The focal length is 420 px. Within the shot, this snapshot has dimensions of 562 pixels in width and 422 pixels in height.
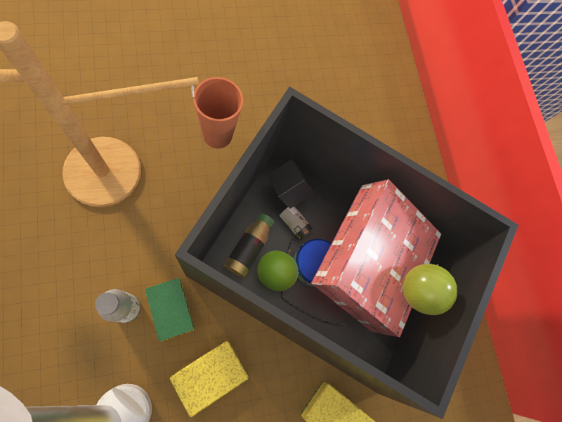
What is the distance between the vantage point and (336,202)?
823 millimetres

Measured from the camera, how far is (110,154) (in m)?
0.77

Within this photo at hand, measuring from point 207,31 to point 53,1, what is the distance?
0.31 meters

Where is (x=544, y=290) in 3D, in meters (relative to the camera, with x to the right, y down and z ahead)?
(0.474, 0.142, 0.750)

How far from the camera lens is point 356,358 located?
1.753ft

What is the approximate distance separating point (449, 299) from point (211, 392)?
39.5cm

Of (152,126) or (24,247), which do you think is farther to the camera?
(152,126)

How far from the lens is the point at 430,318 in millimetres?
689

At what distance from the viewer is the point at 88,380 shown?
677mm

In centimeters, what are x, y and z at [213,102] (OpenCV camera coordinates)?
(-10.1, -16.2, 62.5)

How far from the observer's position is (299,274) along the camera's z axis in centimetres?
74.3

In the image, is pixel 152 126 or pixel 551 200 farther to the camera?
pixel 152 126

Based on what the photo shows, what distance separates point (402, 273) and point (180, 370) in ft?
1.29

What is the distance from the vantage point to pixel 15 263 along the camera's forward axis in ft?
2.32

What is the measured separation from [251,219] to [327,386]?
12.61 inches

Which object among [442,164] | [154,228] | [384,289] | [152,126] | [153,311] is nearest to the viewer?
[384,289]

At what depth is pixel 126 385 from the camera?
2.182 ft

